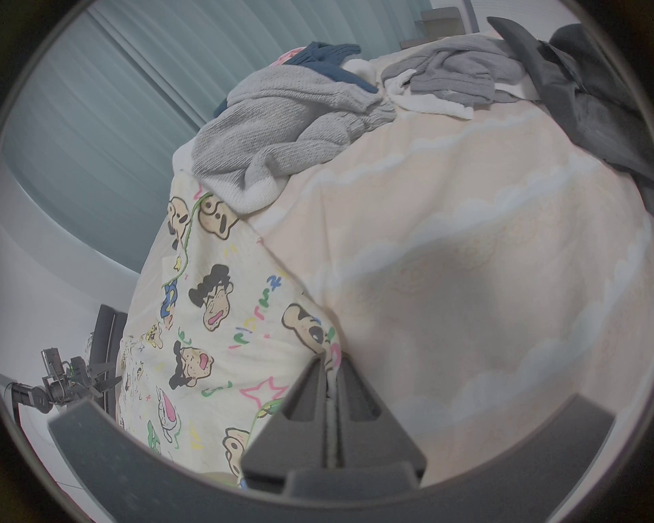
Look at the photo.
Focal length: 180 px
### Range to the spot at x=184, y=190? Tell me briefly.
The camera is 0.121 metres from the spot at x=184, y=190.

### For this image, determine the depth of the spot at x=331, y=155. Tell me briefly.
Close to 0.151 metres.

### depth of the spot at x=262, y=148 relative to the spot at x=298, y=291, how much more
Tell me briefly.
0.044 metres farther.

